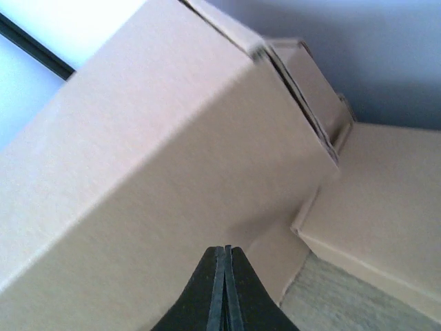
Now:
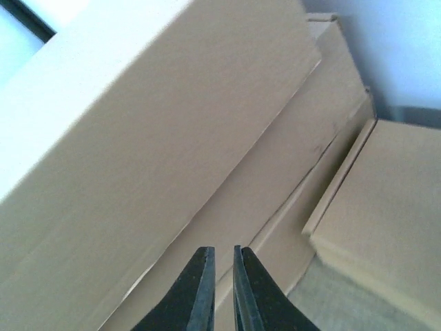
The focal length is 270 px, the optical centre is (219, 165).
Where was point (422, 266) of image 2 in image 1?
[393, 253]
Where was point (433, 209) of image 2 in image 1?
[401, 203]
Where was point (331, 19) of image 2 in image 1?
[297, 44]
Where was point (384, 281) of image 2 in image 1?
[363, 269]
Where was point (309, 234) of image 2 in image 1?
[296, 232]
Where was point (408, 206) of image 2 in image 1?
[381, 201]
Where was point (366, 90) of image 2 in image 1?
[341, 99]
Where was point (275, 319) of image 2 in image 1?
on the gripper
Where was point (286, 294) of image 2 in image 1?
[286, 288]
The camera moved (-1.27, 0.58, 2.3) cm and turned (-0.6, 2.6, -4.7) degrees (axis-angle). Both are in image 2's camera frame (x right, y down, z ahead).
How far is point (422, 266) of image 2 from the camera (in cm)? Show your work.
In image 1: (393, 253)
Lens distortion: small
Without the rotation = (393, 253) rotated by (0.6, -2.6, 4.7) degrees = (368, 261)
Shift in x = 368 - 422 = -54 px
Pixels from centre = 368 - 219 = 149 px
Depth = (focal length * move right - pixels from centre * move ahead) / shift = (270 * (-1.27) - 149 * 2.3) / (-54) = (-342.9 - 342.7) / (-54) = -685.6 / (-54) = 12.7 cm
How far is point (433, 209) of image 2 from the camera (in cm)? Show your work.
In image 1: (401, 203)
Lens distortion: small
Without the rotation = (401, 203) rotated by (0.6, -2.6, 4.7) degrees = (380, 213)
Shift in x = 380 - 433 = -53 px
Pixels from centre = 380 - 219 = 161 px
Depth = (focal length * move right - pixels from centre * move ahead) / shift = (270 * (-1.27) - 161 * 2.3) / (-53) = (-342.9 - 370.3) / (-53) = -713.2 / (-53) = 13.5 cm
